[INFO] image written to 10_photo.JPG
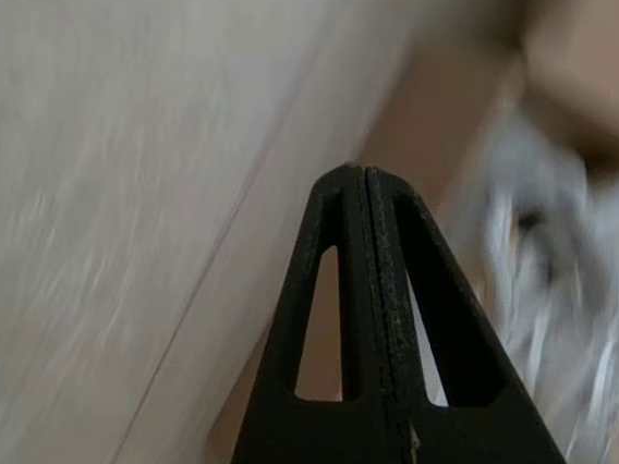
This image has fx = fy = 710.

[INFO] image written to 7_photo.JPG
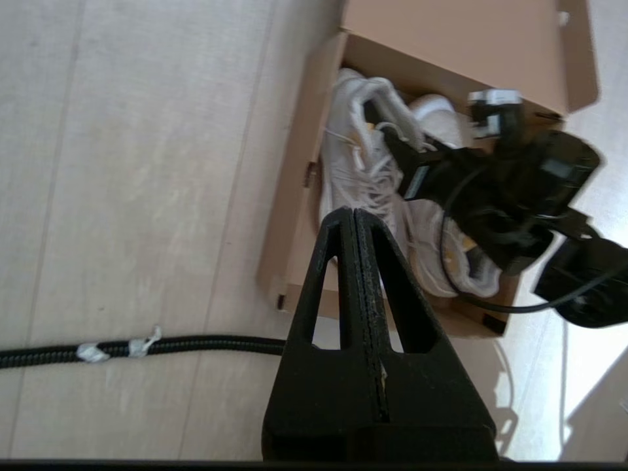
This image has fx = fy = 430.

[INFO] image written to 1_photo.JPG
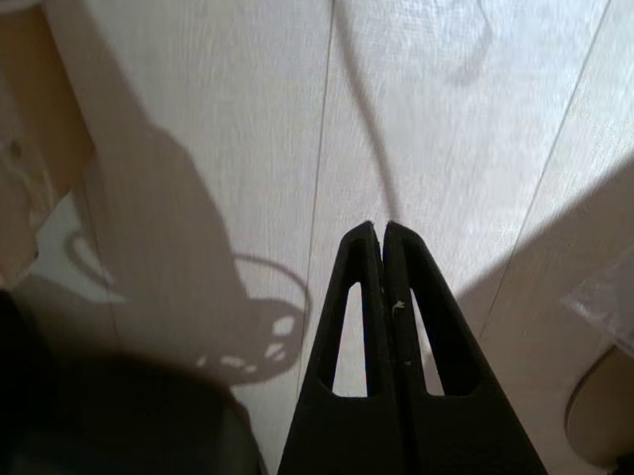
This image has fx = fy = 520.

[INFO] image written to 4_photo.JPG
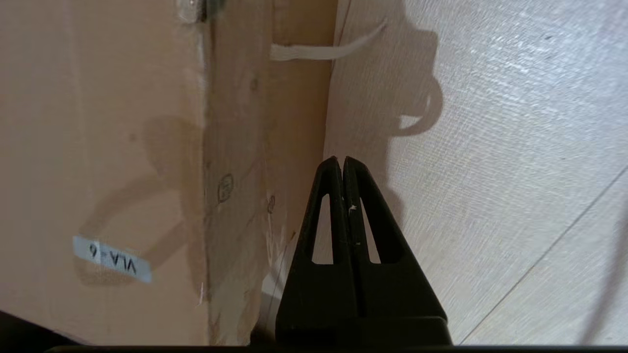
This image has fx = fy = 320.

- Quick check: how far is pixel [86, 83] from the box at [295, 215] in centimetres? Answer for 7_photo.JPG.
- 27.9 centimeters.
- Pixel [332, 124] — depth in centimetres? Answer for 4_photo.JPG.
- 26.0 centimeters.
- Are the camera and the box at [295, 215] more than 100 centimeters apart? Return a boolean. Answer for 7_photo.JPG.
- False
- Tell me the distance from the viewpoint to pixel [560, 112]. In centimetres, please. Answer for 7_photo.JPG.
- 55.8 centimeters.
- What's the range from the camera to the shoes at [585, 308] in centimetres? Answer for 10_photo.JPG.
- 40.7 centimeters.
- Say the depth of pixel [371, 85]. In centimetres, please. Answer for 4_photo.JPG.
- 23.7 centimeters.
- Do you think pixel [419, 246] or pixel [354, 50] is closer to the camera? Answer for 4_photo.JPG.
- Pixel [354, 50].
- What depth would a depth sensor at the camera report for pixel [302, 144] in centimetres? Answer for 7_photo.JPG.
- 49.8 centimeters.
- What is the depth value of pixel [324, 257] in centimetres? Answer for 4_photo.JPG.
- 31.2 centimeters.
